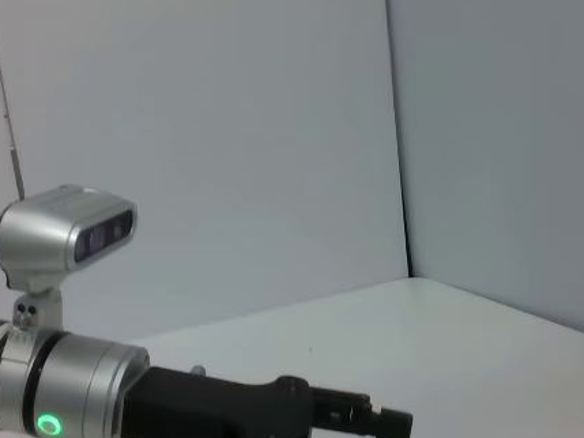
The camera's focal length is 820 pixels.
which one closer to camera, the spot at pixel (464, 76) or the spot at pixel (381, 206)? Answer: The spot at pixel (464, 76)
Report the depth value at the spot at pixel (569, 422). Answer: Approximately 0.547m
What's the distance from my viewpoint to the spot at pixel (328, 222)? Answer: Approximately 0.905m
